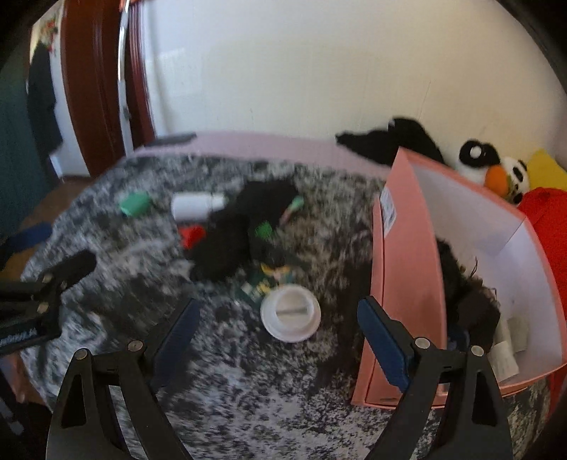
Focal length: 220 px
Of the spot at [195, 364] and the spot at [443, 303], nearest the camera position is the spot at [443, 303].
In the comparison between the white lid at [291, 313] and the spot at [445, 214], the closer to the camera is the white lid at [291, 313].
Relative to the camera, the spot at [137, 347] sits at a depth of 65 millimeters.
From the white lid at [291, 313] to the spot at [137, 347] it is 159 millimeters.
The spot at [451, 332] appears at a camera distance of 159 millimeters.
